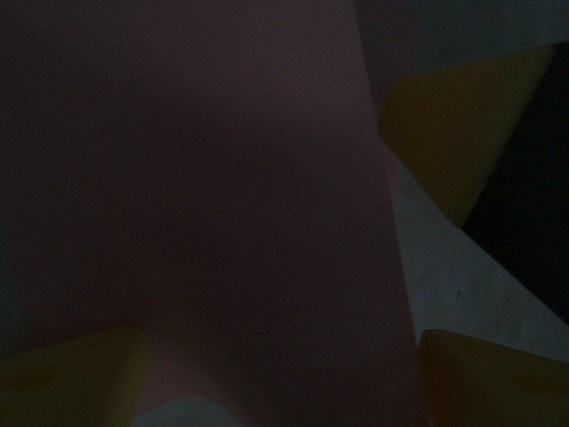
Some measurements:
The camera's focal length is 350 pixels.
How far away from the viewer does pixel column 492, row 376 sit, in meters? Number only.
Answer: 0.07
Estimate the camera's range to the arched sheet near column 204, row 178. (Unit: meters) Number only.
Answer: 0.09
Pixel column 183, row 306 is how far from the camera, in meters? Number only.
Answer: 0.10
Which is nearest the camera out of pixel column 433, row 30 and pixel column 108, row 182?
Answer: pixel column 108, row 182
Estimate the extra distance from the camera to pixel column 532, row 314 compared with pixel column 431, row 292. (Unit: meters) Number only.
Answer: 0.12
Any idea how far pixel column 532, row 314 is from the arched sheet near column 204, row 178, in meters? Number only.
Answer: 0.35
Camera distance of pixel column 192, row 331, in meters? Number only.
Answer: 0.10
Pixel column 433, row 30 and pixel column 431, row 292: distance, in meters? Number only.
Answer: 0.14
